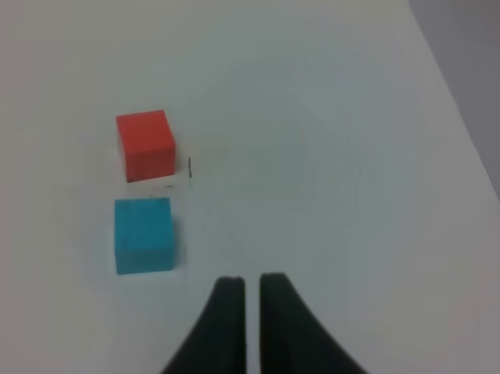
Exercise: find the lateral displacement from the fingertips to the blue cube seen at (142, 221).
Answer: 5.8 centimetres to the left
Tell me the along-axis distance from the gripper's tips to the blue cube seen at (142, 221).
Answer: 22.5 centimetres
